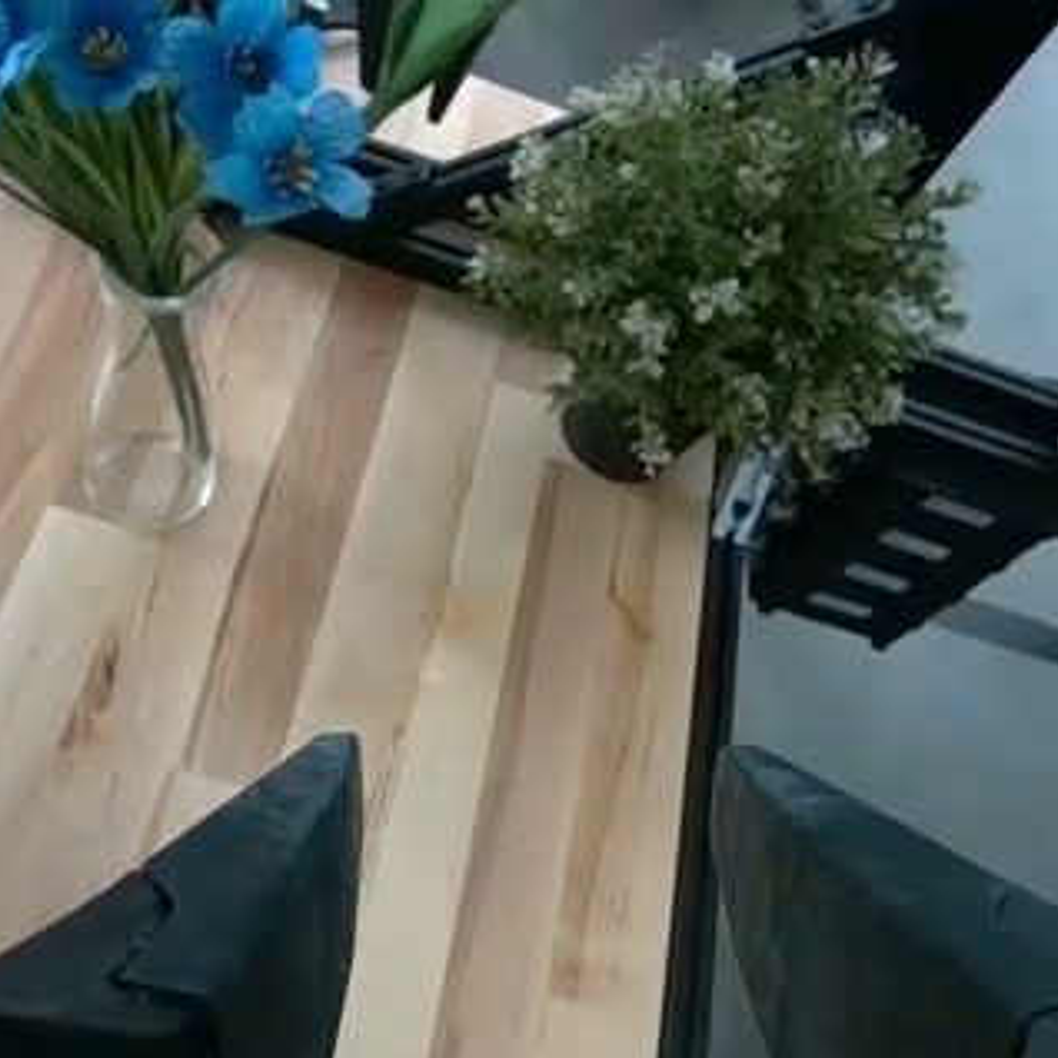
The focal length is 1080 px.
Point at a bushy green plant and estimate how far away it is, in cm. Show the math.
Location: (716, 261)
Edge pixels: (557, 392), (911, 126)
Size in the image = √((911 - 557)² + (392 - 126)²) = 443 px
True size ≈ 16.7 cm
Distance = focal length × true size / size in the image = 1080 × 16.7 / 443 = 40.7 cm
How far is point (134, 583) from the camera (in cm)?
47.8
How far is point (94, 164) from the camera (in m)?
0.303
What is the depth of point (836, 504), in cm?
68.9
